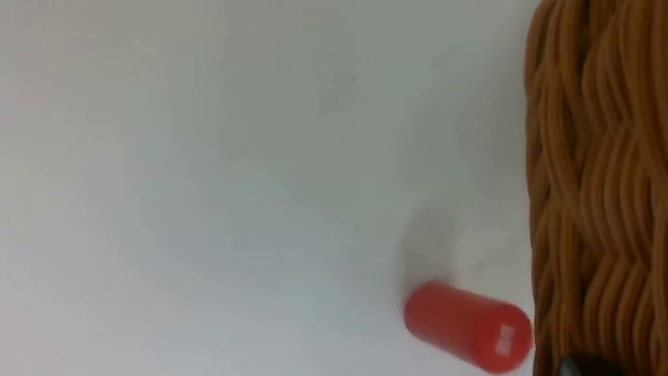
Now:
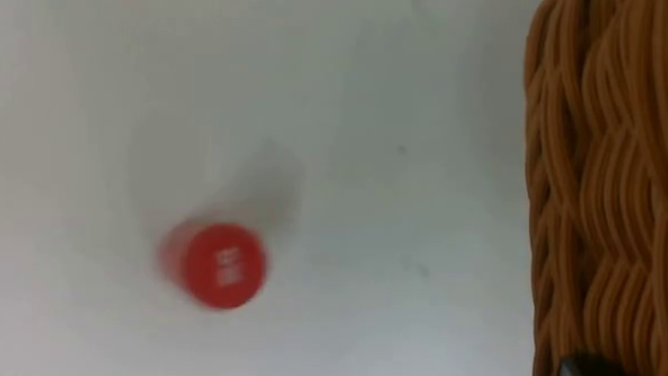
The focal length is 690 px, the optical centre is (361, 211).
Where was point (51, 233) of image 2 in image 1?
[347, 255]
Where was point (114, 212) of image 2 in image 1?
[393, 256]
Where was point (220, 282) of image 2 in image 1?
[499, 353]
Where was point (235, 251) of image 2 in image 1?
[518, 331]
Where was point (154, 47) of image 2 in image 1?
[466, 139]
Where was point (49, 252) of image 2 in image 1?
[340, 269]
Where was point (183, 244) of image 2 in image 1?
[477, 309]
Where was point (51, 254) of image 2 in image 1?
[341, 272]
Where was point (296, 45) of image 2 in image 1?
hidden
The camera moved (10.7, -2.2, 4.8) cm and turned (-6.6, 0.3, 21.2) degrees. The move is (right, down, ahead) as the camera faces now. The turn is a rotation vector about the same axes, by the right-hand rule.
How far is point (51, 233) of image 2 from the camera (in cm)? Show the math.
Match in image 1: (347, 255)
Lens distortion: small
Corrected for the turn = (347, 255) rotated by (6.6, -0.3, -21.2) degrees = (346, 180)
Shift in x = 346 - 51 = 295 px
Pixels from centre = 346 - 361 = -15 px
Depth = (focal length * move right - pixels from centre * move ahead) / shift = (690 * 10.7 - (-15) * 4.8) / 295 = (7383 - (-72)) / 295 = 7455 / 295 = 25.3 cm
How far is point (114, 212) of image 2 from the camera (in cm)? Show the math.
Match in image 1: (393, 256)
Lens distortion: small
Corrected for the turn = (393, 256) rotated by (6.6, -0.3, -21.2) degrees = (389, 164)
Shift in x = 389 - 114 = 275 px
Pixels from centre = 389 - 361 = 28 px
Depth = (focal length * move right - pixels from centre * move ahead) / shift = (690 * 10.7 - 28 * 4.8) / 275 = (7383 - 134.4) / 275 = 7248.6 / 275 = 26.4 cm
